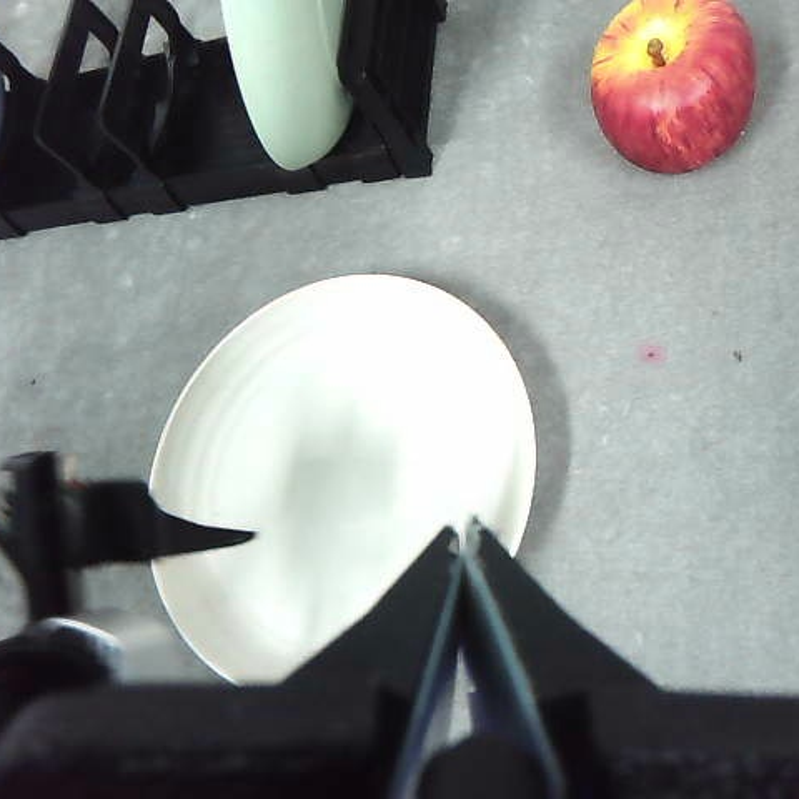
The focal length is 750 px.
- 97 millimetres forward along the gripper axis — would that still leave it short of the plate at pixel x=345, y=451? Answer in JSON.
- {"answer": true}
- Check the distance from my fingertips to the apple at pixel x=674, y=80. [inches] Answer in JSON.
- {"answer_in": 9.9}
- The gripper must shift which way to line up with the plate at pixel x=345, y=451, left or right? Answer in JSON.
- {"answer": "left"}
